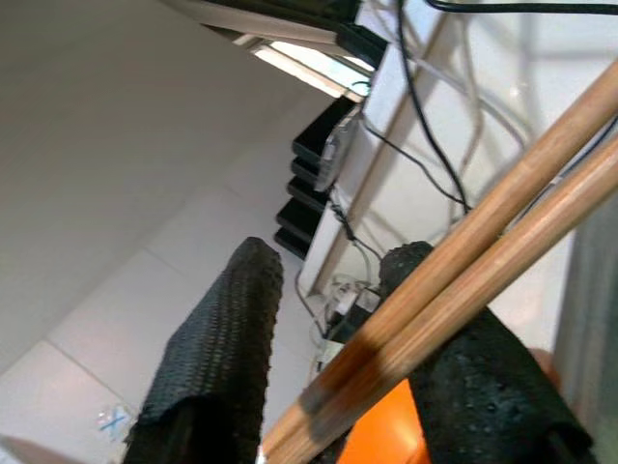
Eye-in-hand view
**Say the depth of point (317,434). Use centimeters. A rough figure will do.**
It's about 9 cm away.

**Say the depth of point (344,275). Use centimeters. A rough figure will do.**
It's about 87 cm away.

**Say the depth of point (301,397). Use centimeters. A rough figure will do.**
It's about 10 cm away.

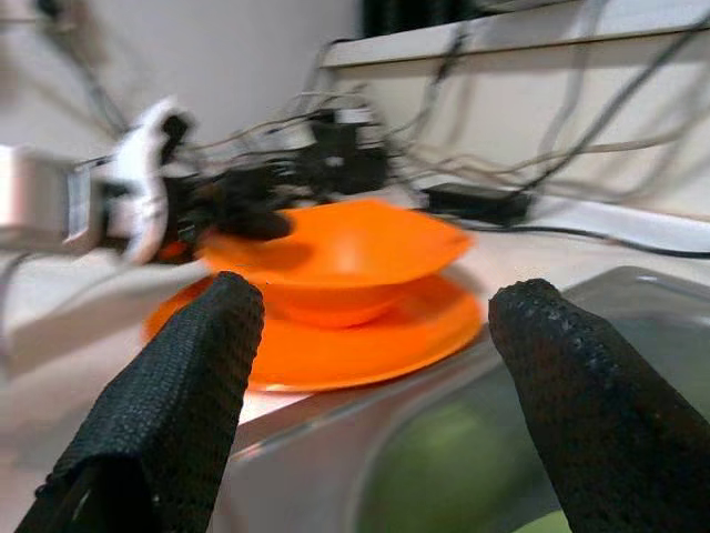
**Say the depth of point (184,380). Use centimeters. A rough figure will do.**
It's about 6 cm away.

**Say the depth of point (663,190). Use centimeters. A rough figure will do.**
It's about 44 cm away.

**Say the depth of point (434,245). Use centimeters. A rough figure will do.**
It's about 33 cm away.

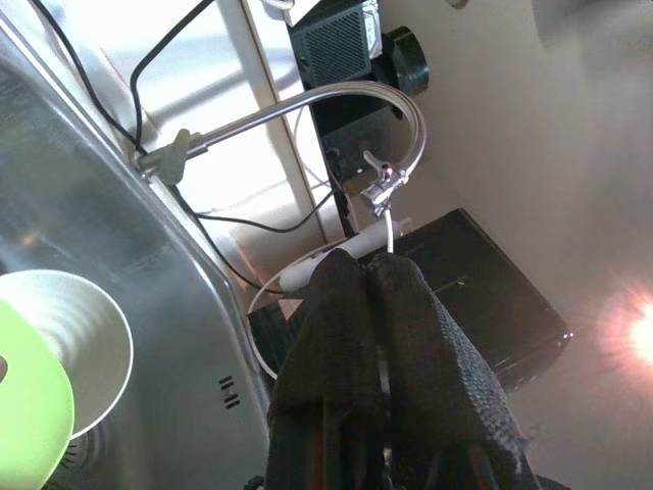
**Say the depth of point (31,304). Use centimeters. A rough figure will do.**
It's about 40 cm away.

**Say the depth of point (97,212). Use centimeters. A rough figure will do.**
It's about 47 cm away.

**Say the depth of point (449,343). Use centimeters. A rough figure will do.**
It's about 6 cm away.

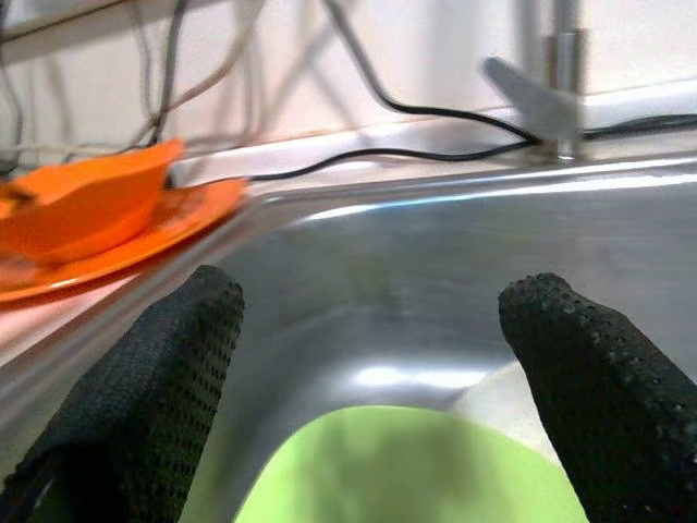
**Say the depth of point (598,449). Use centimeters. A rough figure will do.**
It's about 7 cm away.

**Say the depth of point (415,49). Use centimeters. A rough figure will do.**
It's about 39 cm away.

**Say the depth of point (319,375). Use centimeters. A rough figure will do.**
It's about 36 cm away.

